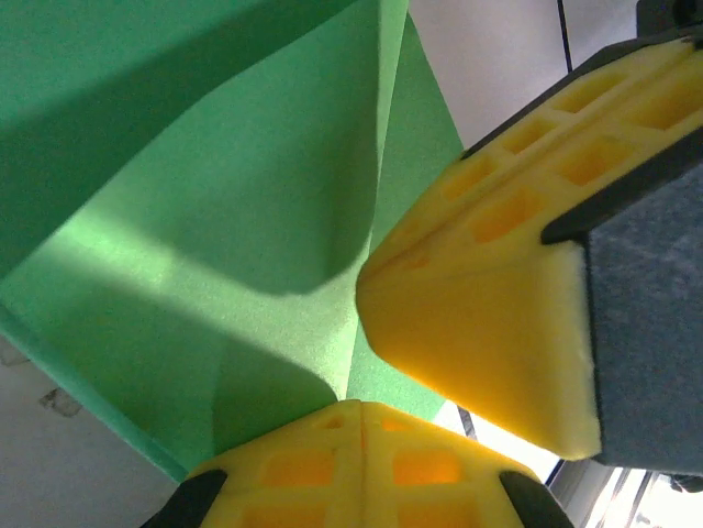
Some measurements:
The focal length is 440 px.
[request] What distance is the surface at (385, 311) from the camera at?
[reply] The depth is 2.8 inches.
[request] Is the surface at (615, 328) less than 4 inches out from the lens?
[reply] Yes.
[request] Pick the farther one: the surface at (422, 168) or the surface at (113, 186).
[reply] The surface at (422, 168) is the farther one.
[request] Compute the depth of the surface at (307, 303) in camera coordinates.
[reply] It's roughly 3.3 inches from the lens.
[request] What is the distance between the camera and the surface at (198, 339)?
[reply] It's roughly 2.8 inches from the lens.
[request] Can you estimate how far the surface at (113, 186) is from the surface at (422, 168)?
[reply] Looks like 2.7 inches.
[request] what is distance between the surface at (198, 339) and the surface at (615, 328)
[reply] roughly 2.3 inches
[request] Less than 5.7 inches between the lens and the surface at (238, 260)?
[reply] Yes.
